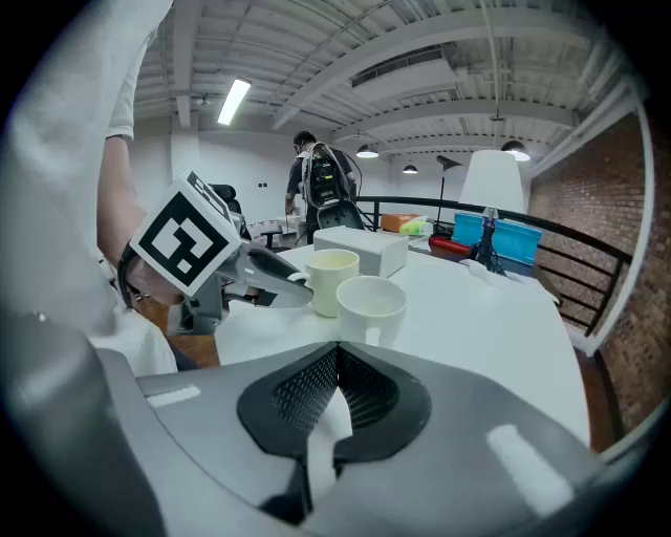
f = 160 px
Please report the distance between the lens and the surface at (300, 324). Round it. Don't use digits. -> Twenty-four centimetres.
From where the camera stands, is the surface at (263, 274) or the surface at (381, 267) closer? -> The surface at (263, 274).
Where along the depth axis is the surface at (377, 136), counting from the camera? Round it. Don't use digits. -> Three hundred eighty-nine centimetres.
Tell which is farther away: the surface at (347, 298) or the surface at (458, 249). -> The surface at (458, 249).
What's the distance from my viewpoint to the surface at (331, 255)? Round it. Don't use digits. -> Twenty-eight centimetres.
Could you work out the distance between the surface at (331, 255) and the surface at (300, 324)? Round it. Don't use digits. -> Thirteen centimetres.
